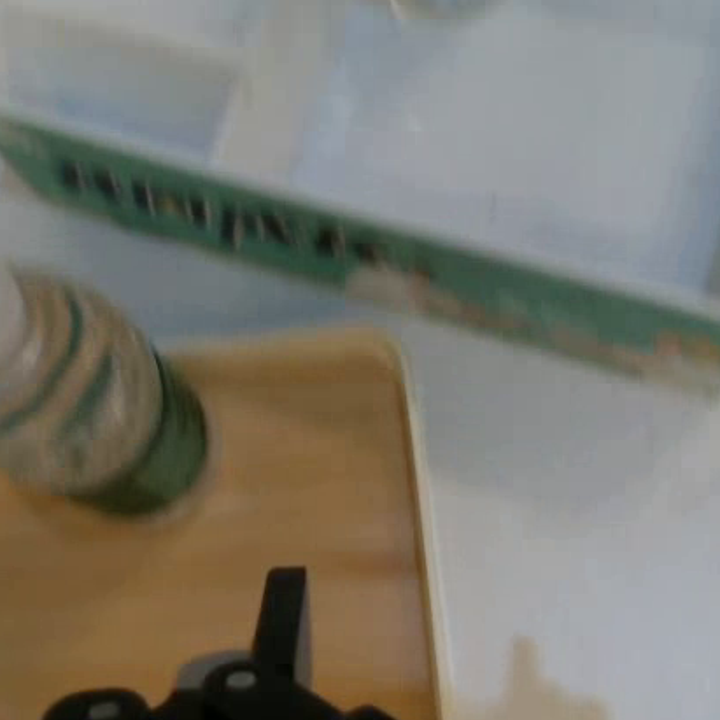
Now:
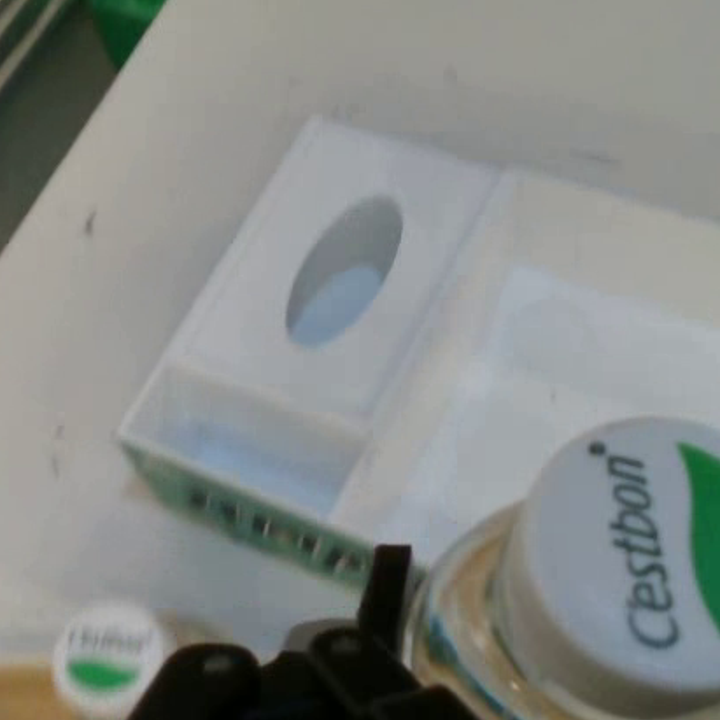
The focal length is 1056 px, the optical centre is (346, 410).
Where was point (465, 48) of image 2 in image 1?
out of view
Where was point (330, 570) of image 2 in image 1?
[230, 245]
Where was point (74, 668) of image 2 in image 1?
out of view
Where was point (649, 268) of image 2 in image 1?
out of view
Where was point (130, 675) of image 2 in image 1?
out of view
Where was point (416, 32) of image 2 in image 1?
out of view
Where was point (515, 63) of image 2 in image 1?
out of view
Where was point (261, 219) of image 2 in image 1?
out of view
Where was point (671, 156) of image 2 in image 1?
out of view
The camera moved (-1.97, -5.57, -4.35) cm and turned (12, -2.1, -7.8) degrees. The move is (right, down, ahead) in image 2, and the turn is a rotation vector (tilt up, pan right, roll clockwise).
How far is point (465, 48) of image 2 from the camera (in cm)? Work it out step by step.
Same point in image 1: out of view, so can't triangulate
Depth ≈ 64.1 cm
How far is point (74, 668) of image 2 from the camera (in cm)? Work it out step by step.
Same point in image 1: out of view, so can't triangulate
Depth ≈ 29.4 cm
